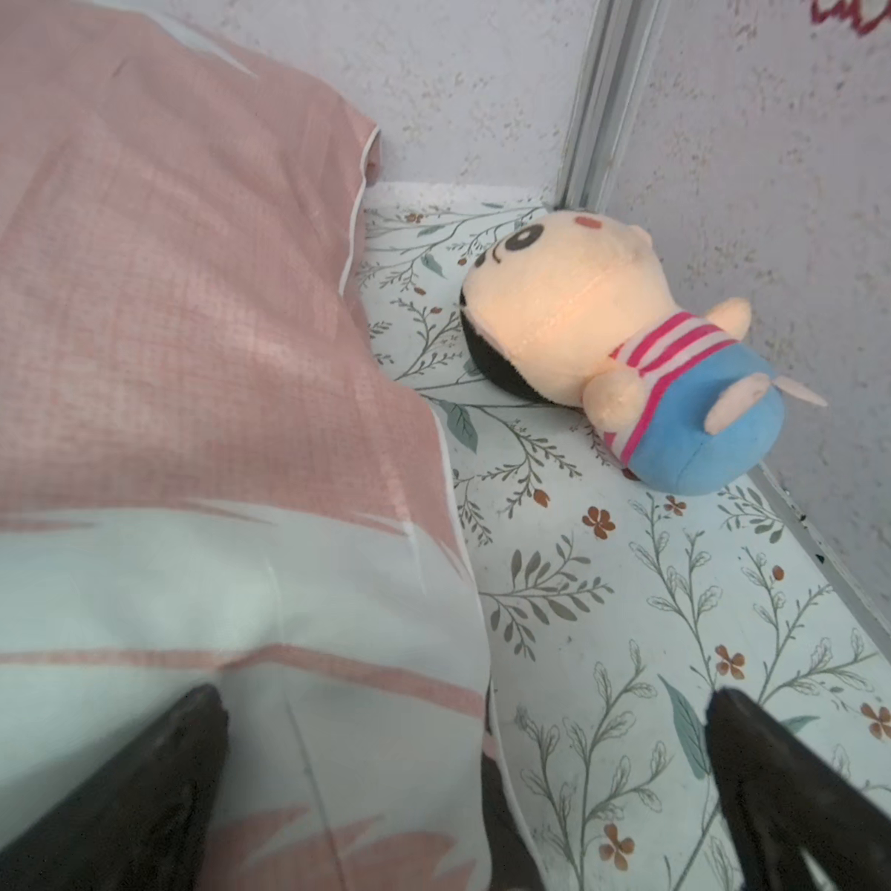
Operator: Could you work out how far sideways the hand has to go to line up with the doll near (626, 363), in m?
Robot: right 0.073
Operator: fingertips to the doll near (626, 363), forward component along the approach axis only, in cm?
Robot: 16.5
